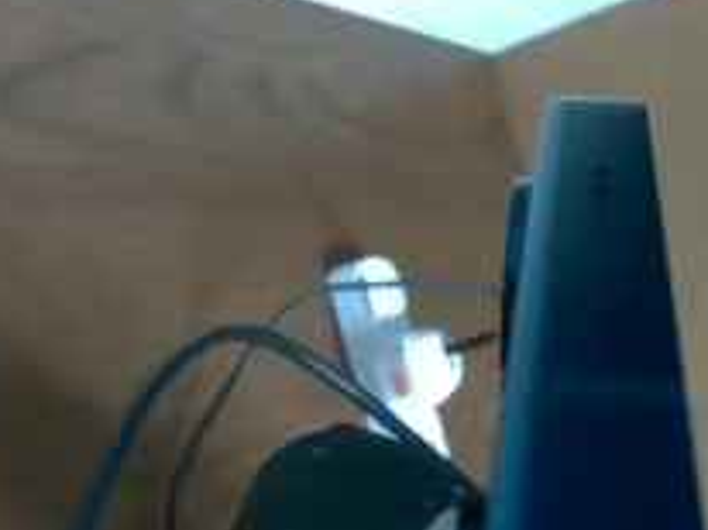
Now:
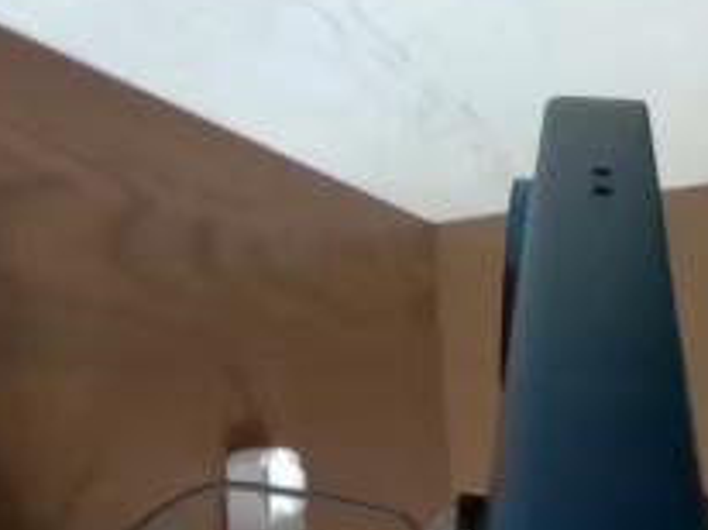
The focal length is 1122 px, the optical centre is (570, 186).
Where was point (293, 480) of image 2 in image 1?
[391, 279]
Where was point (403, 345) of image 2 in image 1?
[482, 167]
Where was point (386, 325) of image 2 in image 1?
[461, 150]
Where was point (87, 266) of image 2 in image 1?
[155, 116]
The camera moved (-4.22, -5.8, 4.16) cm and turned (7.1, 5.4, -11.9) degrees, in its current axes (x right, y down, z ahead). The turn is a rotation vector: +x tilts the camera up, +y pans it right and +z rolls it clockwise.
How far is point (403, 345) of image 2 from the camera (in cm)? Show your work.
Same point in image 1: (482, 167)
Lens distortion: small
Corrected for the turn = (482, 167) rotated by (-7.1, -5.4, 11.9) degrees = (366, 277)
Parallax in y = 277 − 345 = -68 px
Pixels from centre = 277 − 186 = 91 px
Depth = (focal length × move down − pixels from centre × move ahead) / parallax = (1122 × (-5.8) − 91 × 4.16) / (-68) = (-6507.6 − 378.56) / (-68) = -6886.16 / (-68) = 101.3 cm
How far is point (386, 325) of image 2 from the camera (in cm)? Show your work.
Same point in image 1: (461, 150)
Lens distortion: small
Corrected for the turn = (461, 150) rotated by (-7.1, -5.4, 11.9) degrees = (349, 256)
Parallax in y = 256 − 325 = -69 px
Pixels from centre = 256 − 186 = 70 px
Depth = (focal length × move down − pixels from centre × move ahead) / parallax = (1122 × (-5.8) − 70 × 4.16) / (-69) = (-6507.6 − 291.2) / (-69) = -6798.8 / (-69) = 98.5 cm
